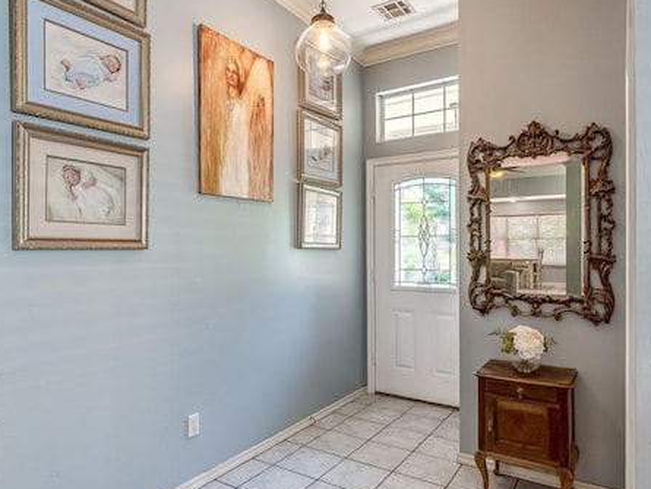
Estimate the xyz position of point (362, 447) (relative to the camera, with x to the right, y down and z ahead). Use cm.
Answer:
(24, 133, 298)

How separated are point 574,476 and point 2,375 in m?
2.69

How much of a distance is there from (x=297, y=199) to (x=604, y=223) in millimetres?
1871

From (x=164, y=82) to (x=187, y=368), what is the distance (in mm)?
1483

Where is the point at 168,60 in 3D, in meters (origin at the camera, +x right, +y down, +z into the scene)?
(-0.80, -0.93, 2.33)

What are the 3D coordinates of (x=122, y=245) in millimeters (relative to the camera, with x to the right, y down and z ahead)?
(-923, 4, 2060)

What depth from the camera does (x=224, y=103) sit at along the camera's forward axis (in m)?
2.62

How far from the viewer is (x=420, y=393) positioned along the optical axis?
3.86 meters

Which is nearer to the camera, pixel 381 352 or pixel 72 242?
pixel 72 242

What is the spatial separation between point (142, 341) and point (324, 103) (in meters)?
2.23

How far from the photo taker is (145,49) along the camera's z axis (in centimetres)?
216

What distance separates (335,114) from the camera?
3.66m

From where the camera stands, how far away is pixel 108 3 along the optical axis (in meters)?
2.01

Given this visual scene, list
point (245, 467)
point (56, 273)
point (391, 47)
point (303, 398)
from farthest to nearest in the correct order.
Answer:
point (391, 47)
point (303, 398)
point (245, 467)
point (56, 273)

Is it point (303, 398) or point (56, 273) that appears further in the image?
point (303, 398)

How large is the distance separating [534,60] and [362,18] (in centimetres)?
147

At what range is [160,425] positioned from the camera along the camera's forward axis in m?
2.27

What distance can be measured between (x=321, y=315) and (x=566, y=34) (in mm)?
2383

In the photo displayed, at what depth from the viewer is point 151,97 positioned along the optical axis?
87.9 inches

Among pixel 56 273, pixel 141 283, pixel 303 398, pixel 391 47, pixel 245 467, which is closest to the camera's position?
pixel 56 273

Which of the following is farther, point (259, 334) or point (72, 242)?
point (259, 334)

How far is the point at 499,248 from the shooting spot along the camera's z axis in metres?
2.70

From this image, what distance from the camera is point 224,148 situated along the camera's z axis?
103 inches
